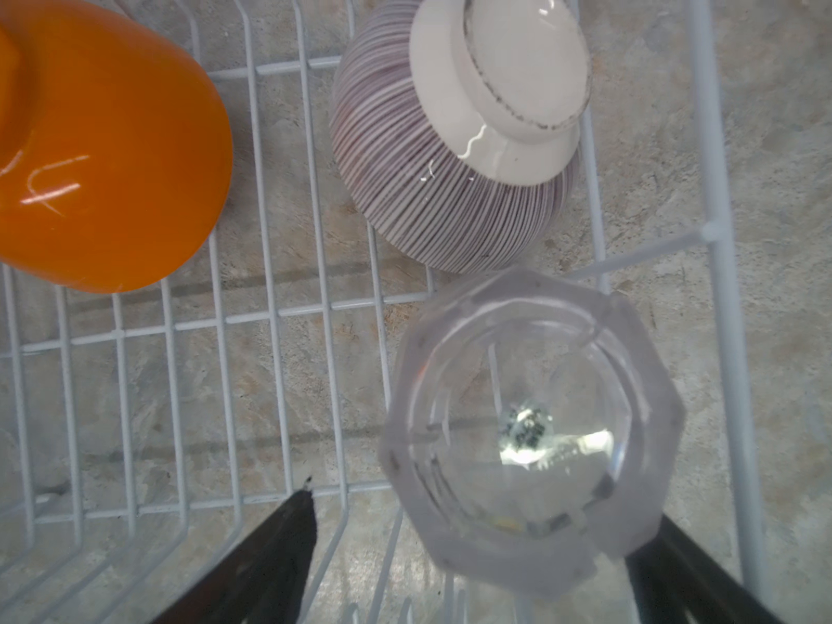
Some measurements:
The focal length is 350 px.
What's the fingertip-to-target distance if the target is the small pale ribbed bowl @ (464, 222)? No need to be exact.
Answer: About 9 cm
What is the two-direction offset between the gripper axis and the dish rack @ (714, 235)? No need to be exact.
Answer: Right 5 cm, up 7 cm
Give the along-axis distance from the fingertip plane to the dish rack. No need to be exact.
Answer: About 1 cm
